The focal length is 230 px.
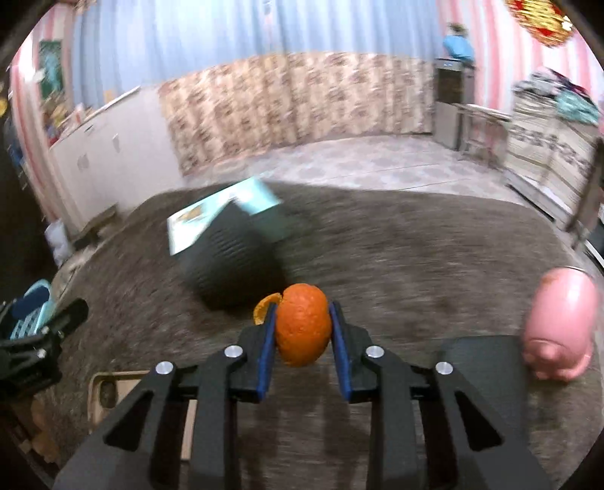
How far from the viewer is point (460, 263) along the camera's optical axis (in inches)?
7.47

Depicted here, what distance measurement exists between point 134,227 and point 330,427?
377 mm

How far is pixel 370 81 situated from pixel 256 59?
112.0cm

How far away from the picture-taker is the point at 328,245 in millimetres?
233

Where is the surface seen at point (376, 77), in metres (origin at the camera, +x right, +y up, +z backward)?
(0.736, 1.706, -1.787)

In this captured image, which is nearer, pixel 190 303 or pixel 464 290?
pixel 464 290

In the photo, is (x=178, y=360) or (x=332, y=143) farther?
(x=332, y=143)

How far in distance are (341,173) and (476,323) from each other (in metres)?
1.52

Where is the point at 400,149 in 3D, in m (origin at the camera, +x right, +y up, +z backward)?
(0.908, 0.921, -1.894)

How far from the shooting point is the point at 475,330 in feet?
0.47

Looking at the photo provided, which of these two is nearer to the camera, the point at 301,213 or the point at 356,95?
the point at 301,213

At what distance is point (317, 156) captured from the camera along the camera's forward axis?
71.90 inches

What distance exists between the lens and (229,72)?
4.953ft

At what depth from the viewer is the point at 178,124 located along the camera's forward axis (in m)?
1.67

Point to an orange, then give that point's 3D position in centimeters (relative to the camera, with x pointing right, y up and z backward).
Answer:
(302, 328), at (0.0, -3.4, -9.5)

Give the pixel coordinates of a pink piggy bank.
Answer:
(559, 324)

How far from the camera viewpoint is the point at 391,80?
1.81m

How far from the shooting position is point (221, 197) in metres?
0.24

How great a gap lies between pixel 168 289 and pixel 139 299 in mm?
41
